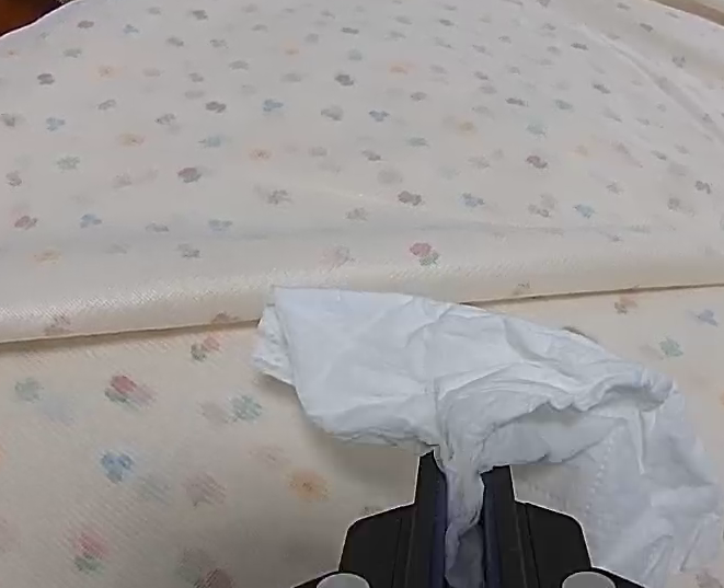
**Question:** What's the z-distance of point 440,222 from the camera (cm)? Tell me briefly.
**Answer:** In this image, the depth of point 440,222 is roughly 20.8 cm.

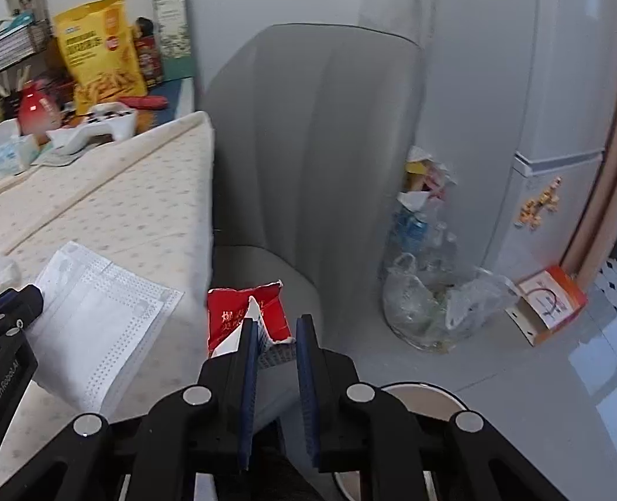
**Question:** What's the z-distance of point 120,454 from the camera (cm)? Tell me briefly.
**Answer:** In this image, the depth of point 120,454 is roughly 5.9 cm.

